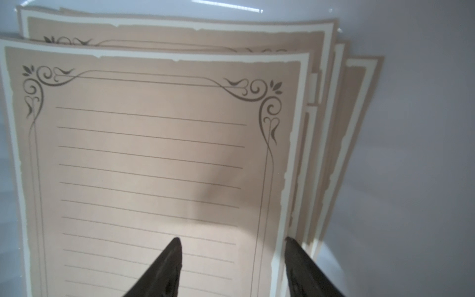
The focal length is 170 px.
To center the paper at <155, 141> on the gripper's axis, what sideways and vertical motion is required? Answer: 4.8 cm left / 4.6 cm up
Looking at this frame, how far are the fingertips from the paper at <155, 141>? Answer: 7.3 cm
